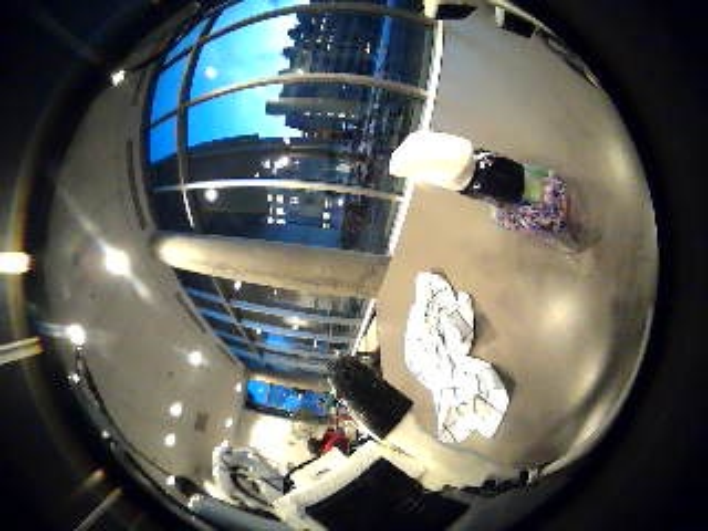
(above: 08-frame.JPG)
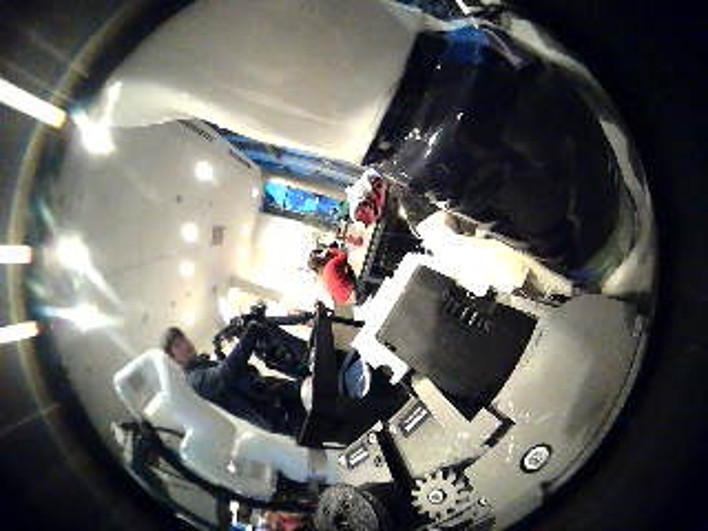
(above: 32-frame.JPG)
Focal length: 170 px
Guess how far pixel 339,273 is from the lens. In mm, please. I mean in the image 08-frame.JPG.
1888 millimeters
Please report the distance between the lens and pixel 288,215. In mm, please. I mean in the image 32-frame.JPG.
6104 millimeters
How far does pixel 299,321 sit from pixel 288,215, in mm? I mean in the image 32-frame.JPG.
5617 millimeters
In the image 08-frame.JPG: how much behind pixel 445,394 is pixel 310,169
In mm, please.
2276 millimeters
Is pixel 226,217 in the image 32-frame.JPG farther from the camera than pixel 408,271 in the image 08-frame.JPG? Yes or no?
Yes
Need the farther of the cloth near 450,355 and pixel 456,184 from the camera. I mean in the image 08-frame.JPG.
The cloth near 450,355
